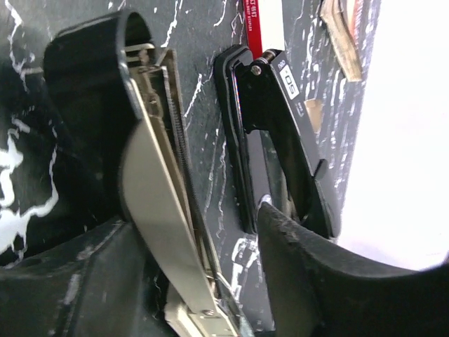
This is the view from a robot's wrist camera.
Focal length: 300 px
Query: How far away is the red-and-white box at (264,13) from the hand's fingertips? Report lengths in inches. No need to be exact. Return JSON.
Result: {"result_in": 5}
